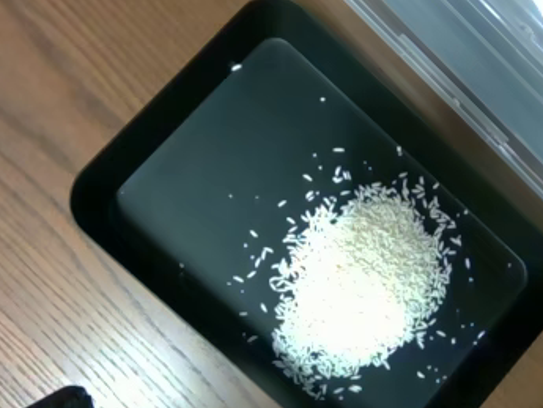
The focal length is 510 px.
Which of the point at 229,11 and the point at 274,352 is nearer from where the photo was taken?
the point at 274,352

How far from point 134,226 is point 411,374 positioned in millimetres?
210

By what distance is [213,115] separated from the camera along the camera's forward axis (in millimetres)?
354

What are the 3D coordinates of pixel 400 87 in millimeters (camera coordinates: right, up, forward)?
(91, 82, 356)

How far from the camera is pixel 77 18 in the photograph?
1.195 feet

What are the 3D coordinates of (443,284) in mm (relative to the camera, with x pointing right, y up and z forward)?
(119, -55, 340)

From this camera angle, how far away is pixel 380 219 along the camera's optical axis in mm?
344

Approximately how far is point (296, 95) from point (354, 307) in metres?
0.150

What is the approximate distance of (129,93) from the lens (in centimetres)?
35.8

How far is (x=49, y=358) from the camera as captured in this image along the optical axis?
1.120ft

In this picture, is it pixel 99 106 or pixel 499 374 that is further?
pixel 99 106

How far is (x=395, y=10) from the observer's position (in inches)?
13.86

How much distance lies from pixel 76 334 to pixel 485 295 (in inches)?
10.84

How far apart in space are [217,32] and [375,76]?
11.2cm

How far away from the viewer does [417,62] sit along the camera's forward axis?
0.355 meters

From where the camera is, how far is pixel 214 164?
1.150 feet

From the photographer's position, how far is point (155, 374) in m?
0.339

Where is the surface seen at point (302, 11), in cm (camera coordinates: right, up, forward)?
(2.2, 12.9, 35.1)

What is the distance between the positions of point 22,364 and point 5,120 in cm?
15.9

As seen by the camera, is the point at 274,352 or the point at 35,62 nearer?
the point at 274,352

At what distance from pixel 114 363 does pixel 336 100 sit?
0.229 metres
